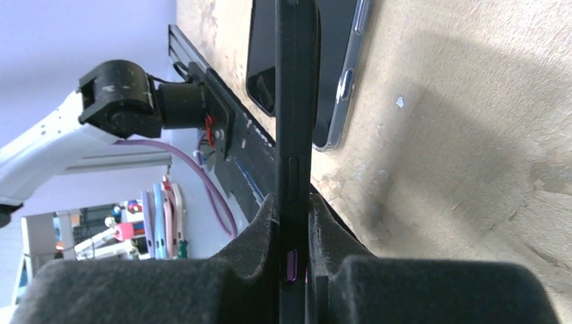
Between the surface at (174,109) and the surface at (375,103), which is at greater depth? The surface at (174,109).
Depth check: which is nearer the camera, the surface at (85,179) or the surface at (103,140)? The surface at (103,140).
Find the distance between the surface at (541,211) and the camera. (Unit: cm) 12.1 cm.
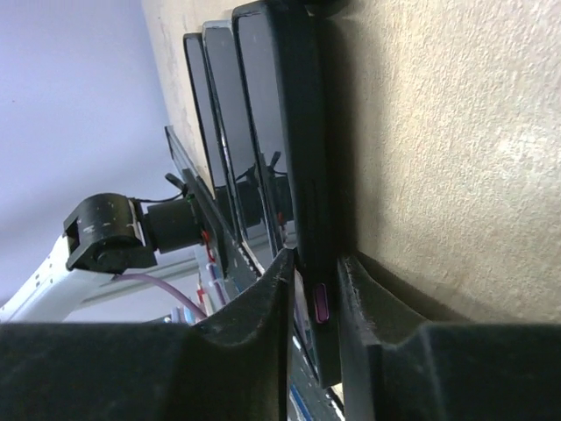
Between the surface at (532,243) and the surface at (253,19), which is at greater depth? The surface at (253,19).
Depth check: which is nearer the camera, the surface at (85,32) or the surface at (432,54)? The surface at (432,54).
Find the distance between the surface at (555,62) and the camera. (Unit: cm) 5.7 cm.
